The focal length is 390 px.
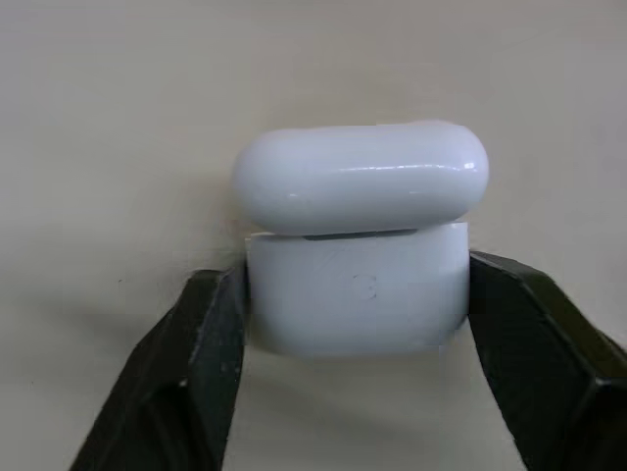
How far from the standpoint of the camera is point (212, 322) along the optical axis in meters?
0.067

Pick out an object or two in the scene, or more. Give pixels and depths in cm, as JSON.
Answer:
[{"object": "open white case", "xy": [358, 240], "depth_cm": 8.3}]

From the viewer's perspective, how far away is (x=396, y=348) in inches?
3.34

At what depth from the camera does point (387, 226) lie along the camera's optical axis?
78 mm

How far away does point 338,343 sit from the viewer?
84 millimetres

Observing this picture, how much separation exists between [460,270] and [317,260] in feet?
0.104

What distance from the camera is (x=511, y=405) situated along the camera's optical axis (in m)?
0.072

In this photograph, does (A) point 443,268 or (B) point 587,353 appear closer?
(B) point 587,353

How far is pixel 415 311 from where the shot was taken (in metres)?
0.082

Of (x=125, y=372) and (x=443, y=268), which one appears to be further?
(x=443, y=268)

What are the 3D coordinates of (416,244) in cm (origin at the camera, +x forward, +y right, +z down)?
(8.2, 2.3, 0.1)

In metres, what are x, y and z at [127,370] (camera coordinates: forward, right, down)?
(0.062, -0.029, 0.021)

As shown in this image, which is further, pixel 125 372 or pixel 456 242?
pixel 456 242

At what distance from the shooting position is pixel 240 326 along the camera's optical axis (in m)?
0.086

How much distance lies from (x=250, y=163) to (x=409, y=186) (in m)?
0.031

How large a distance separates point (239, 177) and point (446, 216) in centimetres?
4.2

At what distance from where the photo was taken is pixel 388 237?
0.270 ft

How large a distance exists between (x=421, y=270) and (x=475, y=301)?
15 mm
